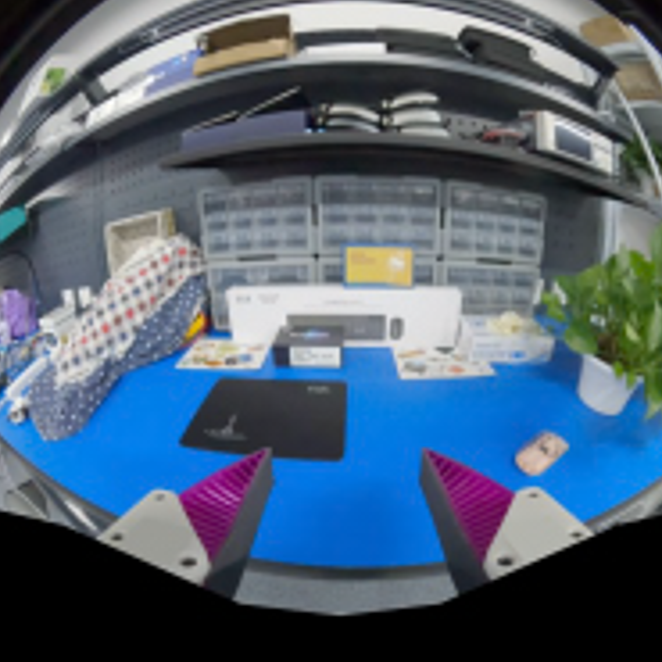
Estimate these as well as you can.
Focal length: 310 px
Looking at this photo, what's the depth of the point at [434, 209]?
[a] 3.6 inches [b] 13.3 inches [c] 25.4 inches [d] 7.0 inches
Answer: [c]
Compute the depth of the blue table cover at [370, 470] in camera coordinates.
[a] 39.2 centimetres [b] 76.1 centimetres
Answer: [a]
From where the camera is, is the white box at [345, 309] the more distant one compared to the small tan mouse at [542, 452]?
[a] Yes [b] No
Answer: [a]
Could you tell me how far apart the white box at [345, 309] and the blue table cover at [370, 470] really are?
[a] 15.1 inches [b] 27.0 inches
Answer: [a]
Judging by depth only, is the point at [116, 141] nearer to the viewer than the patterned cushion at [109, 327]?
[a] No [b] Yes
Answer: [a]
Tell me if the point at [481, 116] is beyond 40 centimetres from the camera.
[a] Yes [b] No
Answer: [a]
